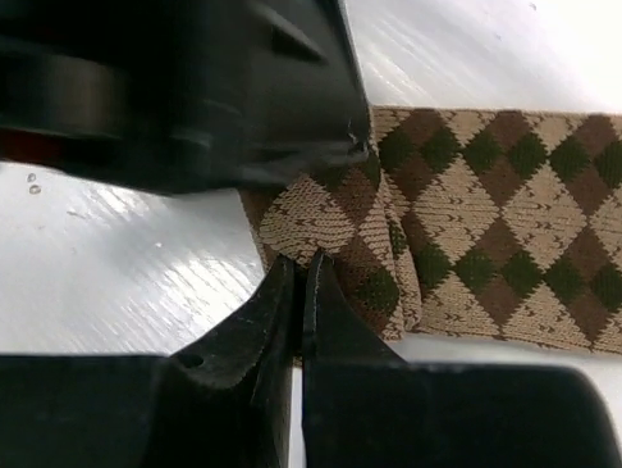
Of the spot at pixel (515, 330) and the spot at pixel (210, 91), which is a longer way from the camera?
spot at pixel (515, 330)
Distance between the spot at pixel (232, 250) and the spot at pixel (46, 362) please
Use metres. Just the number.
0.150
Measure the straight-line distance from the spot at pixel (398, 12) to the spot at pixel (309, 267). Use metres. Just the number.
0.108
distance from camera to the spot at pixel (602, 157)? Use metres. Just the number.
0.161
